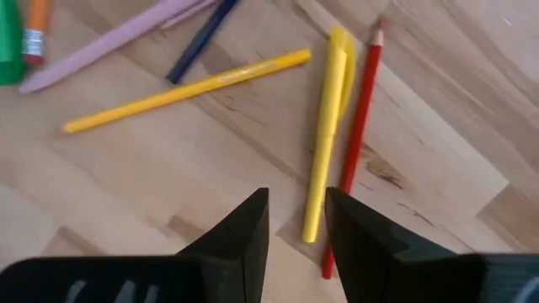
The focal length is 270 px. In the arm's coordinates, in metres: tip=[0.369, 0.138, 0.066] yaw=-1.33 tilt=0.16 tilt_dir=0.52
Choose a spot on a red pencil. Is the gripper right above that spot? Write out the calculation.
Red pencil: at (358, 126)
Where the gripper would land: (295, 157)
Offset right in the image ~ 0.040 m
Offset up in the image ~ 0.021 m
Image right, in the arm's axes = (cos(yaw), sin(yaw)) = (cos(-1.33), sin(-1.33)) = (0.238, -0.971)
Image up, in the arm's axes = (-sin(yaw), cos(yaw)) = (0.971, 0.238)
Move = offset right * image right + offset up * image up = 0.040 * (0.238, -0.971) + 0.021 * (0.971, 0.238) = (0.030, -0.034) m
Goal = tip + move = (0.369, 0.138) + (0.030, -0.034) = (0.399, 0.104) m
Distance to move = sqrt(0.030**2 + (-0.034)**2) = 0.045 m
Lined up (within 0.02 m)? 0.045 >= 0.02, so no
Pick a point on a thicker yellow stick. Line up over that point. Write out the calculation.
Thicker yellow stick: at (327, 134)
Where the gripper would land: (295, 157)
Offset right in the image ~ 0.020 m
Offset up in the image ~ 0.017 m
Image right, in the arm's axes = (cos(yaw), sin(yaw)) = (cos(-1.33), sin(-1.33)) = (0.238, -0.971)
Image up, in the arm's axes = (-sin(yaw), cos(yaw)) = (0.971, 0.238)
Move = offset right * image right + offset up * image up = 0.020 * (0.238, -0.971) + 0.017 * (0.971, 0.238) = (0.021, -0.015) m
Goal = tip + move = (0.369, 0.138) + (0.021, -0.015) = (0.390, 0.123) m
Distance to move = sqrt(0.021**2 + (-0.015)**2) = 0.026 m
Already lined up (within 0.02 m)? 0.026 >= 0.02, so no
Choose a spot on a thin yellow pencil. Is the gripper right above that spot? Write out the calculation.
Thin yellow pencil: at (189, 89)
Where the gripper would land: (295, 157)
Offset right in the image ~ -0.065 m
Offset up in the image ~ 0.044 m
Image right, in the arm's axes = (cos(yaw), sin(yaw)) = (cos(-1.33), sin(-1.33)) = (0.238, -0.971)
Image up, in the arm's axes = (-sin(yaw), cos(yaw)) = (0.971, 0.238)
Move = offset right * image right + offset up * image up = -0.065 * (0.238, -0.971) + 0.044 * (0.971, 0.238) = (0.027, 0.074) m
Goal = tip + move = (0.369, 0.138) + (0.027, 0.074) = (0.396, 0.212) m
Distance to move = sqrt(0.027**2 + 0.074**2) = 0.079 m
Lined up (within 0.02 m)? 0.079 >= 0.02, so no
